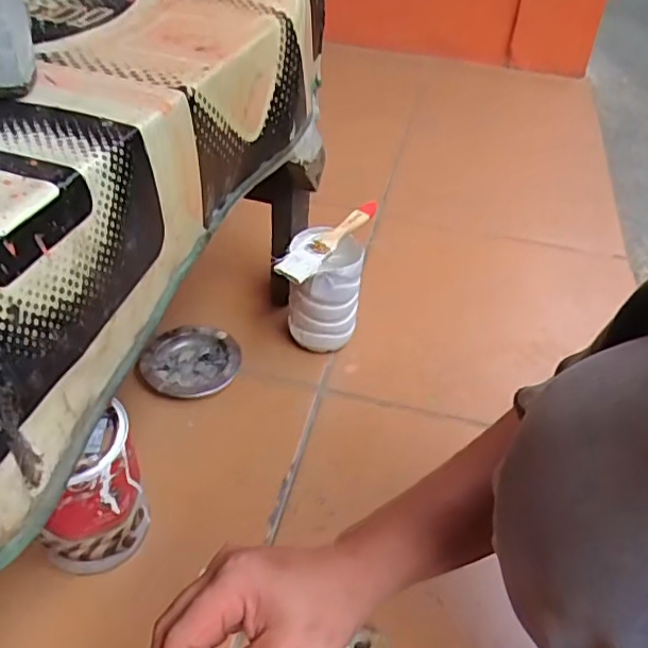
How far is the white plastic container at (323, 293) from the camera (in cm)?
73.6
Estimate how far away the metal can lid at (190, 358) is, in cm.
71.5
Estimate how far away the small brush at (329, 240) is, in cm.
69.9
